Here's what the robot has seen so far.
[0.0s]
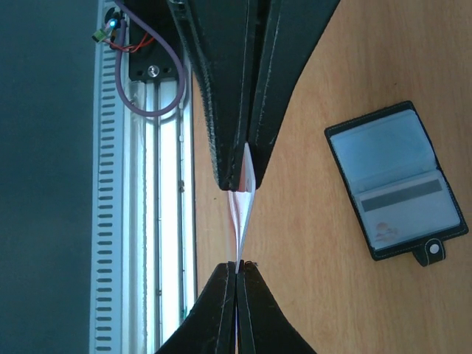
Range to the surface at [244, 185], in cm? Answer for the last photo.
8.8 centimetres
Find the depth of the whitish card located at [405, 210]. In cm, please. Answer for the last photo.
30.7 centimetres
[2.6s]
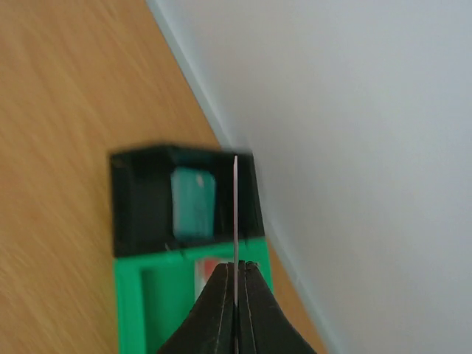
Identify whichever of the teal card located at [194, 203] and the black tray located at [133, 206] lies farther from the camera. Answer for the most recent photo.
The teal card
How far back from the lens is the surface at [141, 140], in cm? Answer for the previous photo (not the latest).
36.6 centimetres
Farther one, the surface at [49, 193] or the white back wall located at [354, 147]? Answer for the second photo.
The white back wall located at [354, 147]
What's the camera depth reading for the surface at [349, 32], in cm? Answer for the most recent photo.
31.0 centimetres
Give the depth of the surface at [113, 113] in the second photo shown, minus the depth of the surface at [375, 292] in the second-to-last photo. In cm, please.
6.6 centimetres
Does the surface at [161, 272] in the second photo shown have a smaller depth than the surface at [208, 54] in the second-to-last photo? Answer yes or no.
No
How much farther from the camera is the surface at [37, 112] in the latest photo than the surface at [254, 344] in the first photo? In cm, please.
26.6 centimetres
